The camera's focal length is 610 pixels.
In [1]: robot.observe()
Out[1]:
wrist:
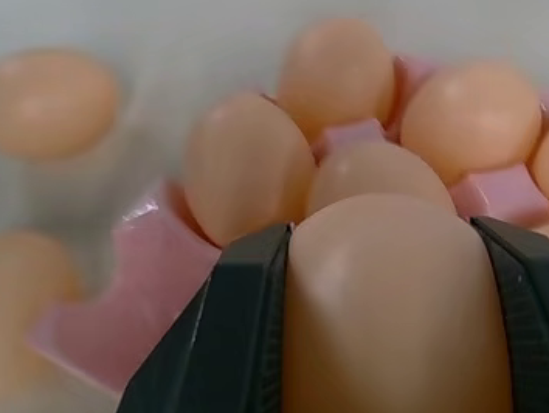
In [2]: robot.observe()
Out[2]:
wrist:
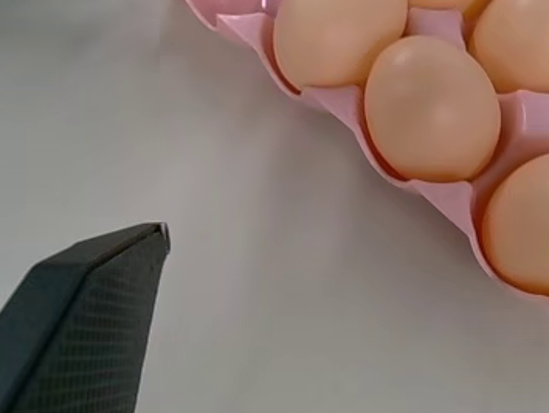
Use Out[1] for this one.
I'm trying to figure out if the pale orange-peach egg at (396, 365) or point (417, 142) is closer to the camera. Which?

The pale orange-peach egg at (396, 365) sits closer.

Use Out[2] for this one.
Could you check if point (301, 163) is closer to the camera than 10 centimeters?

no

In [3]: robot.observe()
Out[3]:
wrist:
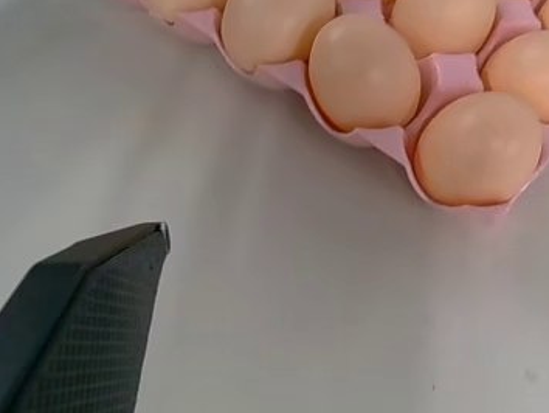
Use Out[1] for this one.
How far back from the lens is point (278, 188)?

It's 14.3 centimeters away.

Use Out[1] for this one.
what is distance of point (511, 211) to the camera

It's 13.7 centimeters away.

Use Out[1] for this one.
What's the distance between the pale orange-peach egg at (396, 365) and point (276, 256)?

I'd say 2.1 centimeters.

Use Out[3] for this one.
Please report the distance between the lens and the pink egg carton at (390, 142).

It's roughly 18.9 centimeters from the lens.

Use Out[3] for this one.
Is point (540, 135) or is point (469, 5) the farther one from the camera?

Point (469, 5) is further away.

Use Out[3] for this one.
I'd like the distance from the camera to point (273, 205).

Somewhere near 21.9 centimeters.

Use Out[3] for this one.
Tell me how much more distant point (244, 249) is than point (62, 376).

Close to 14.2 centimeters.

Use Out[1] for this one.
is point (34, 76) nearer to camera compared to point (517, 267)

no

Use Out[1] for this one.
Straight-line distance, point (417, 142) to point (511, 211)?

It comes to 3.2 centimeters.

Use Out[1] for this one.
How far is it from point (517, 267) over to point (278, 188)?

My estimate is 7.8 centimeters.

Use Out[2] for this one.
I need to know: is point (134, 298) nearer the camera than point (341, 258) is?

yes

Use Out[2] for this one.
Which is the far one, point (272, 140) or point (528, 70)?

Point (272, 140), I'd say.

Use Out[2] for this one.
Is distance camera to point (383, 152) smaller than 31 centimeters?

yes

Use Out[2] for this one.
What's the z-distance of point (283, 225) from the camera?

It's 19.0 centimeters away.

